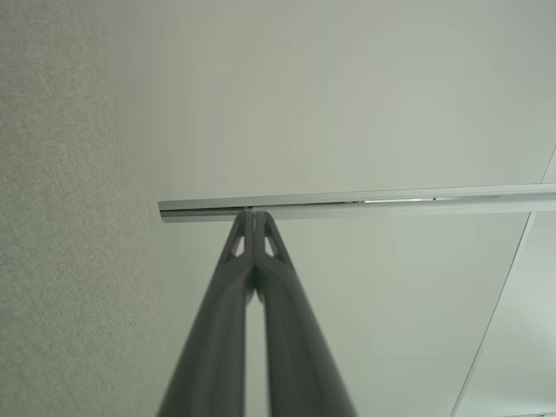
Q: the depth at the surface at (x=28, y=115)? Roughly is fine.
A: 18 centimeters
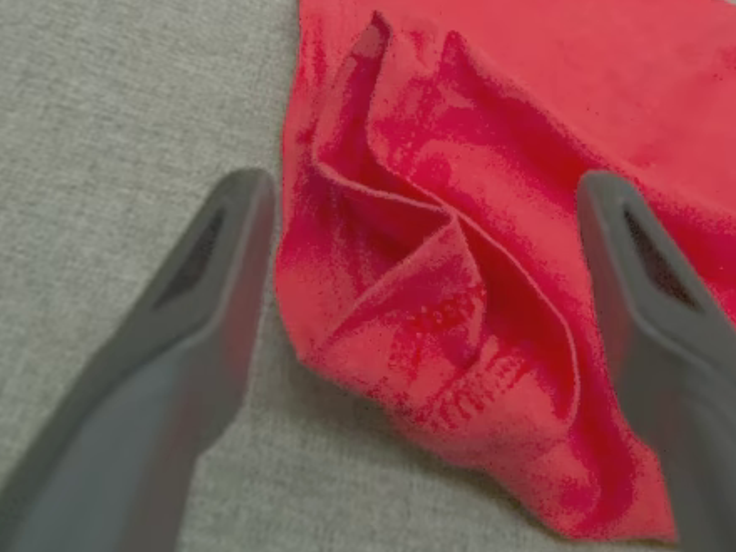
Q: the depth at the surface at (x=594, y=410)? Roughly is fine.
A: 15 centimeters
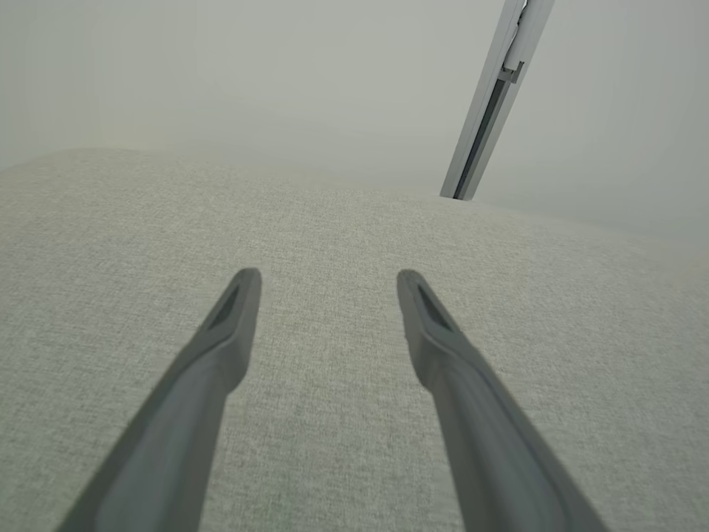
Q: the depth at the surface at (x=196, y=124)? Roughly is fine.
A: 68 centimeters
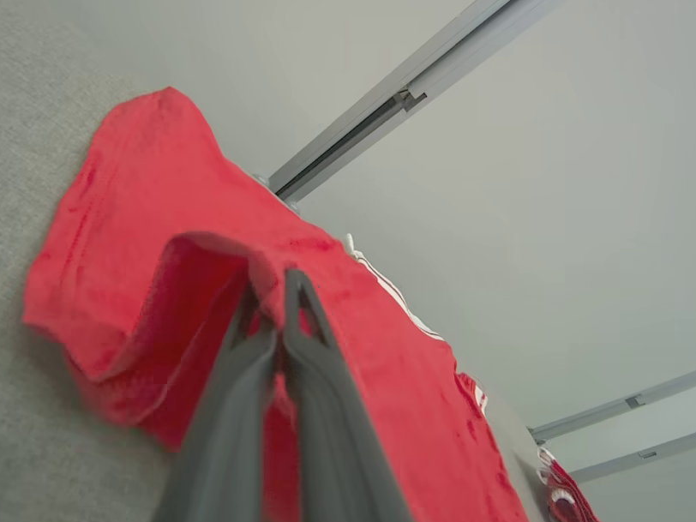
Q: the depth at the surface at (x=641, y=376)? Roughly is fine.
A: 115 centimeters
